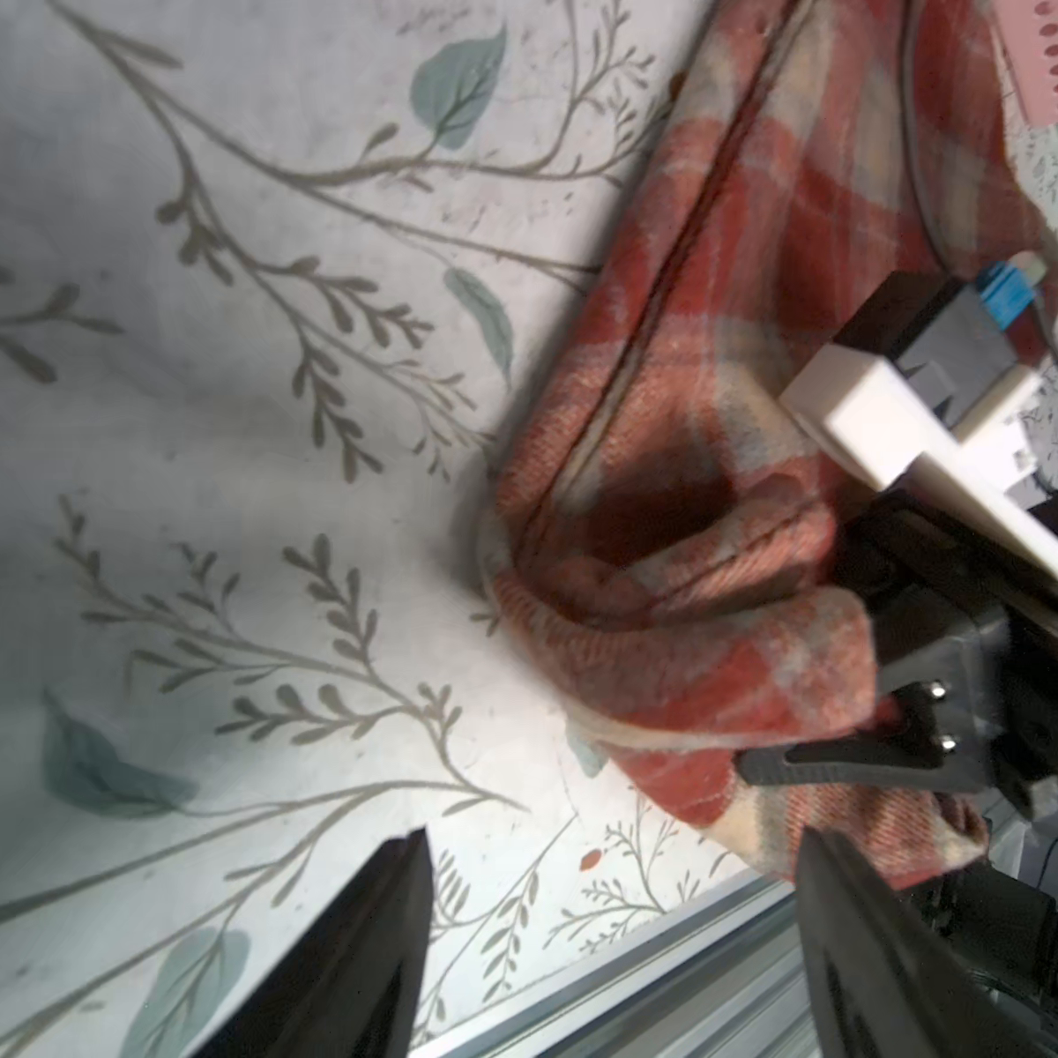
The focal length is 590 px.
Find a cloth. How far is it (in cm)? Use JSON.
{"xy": [670, 504], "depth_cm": 16.4}
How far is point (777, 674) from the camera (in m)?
0.12
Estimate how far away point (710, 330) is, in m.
0.17
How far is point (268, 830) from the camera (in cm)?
11.4
